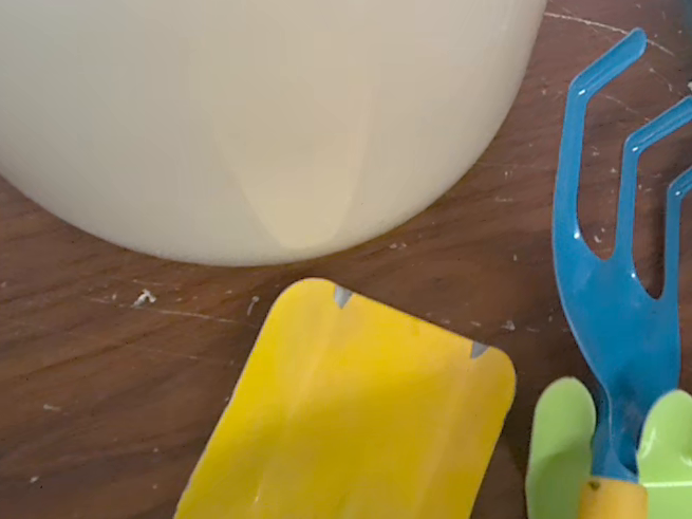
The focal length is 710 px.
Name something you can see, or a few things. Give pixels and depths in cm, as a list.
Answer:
- blue rake [617,260]: 19.8 cm
- yellow trowel [350,480]: 20.2 cm

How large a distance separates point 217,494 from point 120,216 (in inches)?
2.72

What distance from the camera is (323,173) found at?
0.177 m

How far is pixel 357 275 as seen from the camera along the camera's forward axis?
0.229 meters

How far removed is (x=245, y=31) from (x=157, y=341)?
0.122m

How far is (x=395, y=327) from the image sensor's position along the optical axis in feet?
0.692

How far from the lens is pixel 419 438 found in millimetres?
202

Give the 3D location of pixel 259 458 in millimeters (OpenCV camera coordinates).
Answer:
(-19, 47, 206)

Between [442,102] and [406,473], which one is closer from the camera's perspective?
[442,102]

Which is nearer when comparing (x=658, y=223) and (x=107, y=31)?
(x=107, y=31)

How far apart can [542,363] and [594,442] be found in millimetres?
36

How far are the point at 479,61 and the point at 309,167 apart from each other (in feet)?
0.150

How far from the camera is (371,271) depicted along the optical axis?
9.02 inches

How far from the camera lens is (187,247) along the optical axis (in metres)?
0.209

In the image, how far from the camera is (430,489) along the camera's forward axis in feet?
0.645

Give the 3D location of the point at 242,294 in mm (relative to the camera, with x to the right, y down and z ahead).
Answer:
(-27, 9, 230)

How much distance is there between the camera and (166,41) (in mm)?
124
